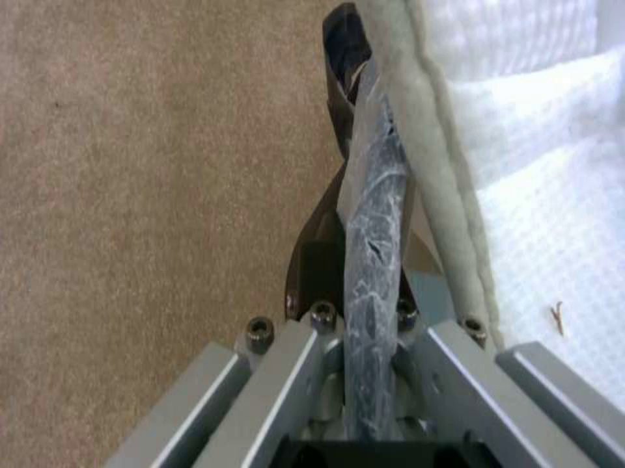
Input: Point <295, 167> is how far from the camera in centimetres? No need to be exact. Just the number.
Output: 45
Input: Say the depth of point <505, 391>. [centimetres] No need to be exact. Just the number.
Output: 7
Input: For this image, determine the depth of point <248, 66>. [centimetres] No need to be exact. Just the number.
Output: 49
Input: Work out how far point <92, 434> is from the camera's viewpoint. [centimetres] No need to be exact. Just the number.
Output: 34
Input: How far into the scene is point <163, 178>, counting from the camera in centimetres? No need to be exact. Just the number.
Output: 42
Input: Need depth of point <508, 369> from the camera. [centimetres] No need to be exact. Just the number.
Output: 8
